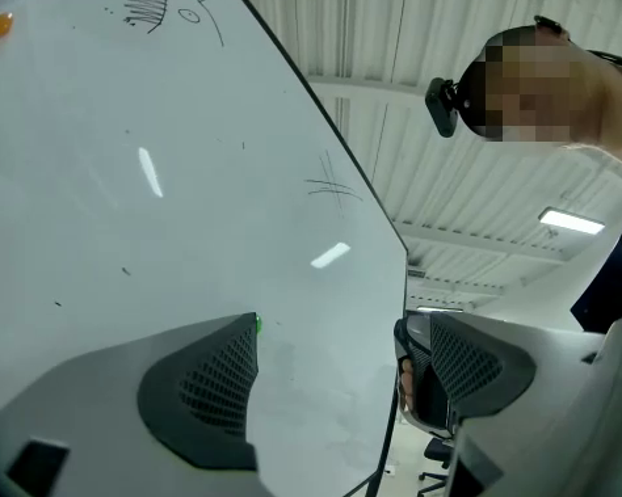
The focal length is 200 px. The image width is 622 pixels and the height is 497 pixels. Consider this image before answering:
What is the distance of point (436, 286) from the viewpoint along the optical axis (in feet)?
12.010

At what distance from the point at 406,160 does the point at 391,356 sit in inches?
67.79

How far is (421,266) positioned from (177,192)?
3793mm

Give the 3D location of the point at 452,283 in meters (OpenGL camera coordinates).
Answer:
(2.955, -0.859, -3.580)

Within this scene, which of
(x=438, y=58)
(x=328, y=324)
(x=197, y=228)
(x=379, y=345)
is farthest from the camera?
(x=438, y=58)

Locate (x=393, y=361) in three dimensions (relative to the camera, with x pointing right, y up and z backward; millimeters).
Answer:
(264, -398, -609)

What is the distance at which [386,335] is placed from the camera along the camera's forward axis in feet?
1.894

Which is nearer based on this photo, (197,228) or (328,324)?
(197,228)

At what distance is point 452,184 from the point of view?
165.9 cm

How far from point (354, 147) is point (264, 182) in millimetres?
1705

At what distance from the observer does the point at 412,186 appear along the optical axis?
1.892m

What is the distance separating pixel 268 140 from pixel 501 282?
4.912m

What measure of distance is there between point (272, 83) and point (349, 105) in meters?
1.404

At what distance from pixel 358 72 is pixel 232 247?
1.605m

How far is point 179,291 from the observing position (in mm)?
192

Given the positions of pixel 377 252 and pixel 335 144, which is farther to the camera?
pixel 377 252

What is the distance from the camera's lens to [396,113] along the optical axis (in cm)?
126.4

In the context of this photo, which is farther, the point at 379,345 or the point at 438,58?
the point at 438,58

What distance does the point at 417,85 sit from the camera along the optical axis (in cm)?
102.2

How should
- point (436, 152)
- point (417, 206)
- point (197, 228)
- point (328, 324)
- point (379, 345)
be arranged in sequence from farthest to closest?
1. point (417, 206)
2. point (436, 152)
3. point (379, 345)
4. point (328, 324)
5. point (197, 228)

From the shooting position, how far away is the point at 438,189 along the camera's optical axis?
1.784 meters

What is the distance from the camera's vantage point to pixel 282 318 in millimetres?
292

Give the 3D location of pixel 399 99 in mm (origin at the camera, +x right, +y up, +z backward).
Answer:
(594, 1056, -1057)
